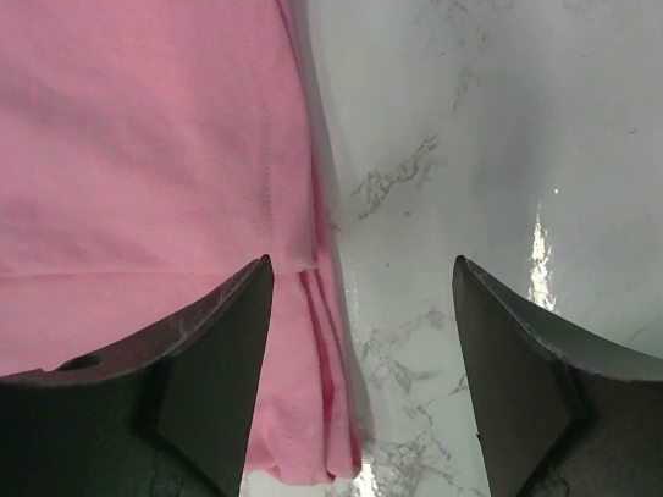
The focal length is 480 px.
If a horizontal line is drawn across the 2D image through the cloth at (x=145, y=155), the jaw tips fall below it.
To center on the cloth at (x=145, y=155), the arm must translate left.
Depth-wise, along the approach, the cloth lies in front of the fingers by 6 cm.
